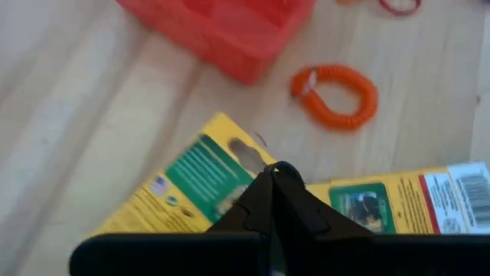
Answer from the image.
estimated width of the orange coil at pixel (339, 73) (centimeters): 5.1
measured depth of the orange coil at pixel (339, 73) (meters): 0.171
